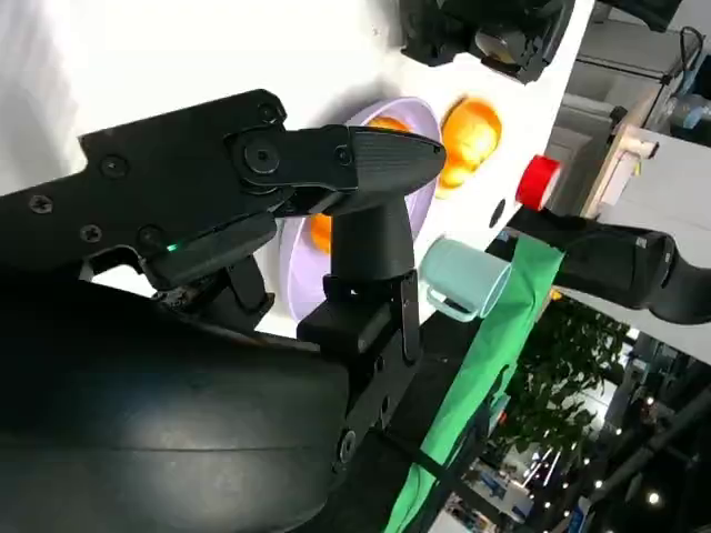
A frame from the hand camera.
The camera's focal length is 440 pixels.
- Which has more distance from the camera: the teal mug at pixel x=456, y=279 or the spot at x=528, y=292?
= spot at x=528, y=292
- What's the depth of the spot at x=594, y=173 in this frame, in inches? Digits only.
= 86.0
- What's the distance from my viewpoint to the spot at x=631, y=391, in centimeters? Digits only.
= 448.5
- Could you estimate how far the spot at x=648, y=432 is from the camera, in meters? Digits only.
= 4.435
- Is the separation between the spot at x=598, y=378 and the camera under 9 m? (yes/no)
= Yes.
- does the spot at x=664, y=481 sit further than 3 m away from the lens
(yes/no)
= Yes.
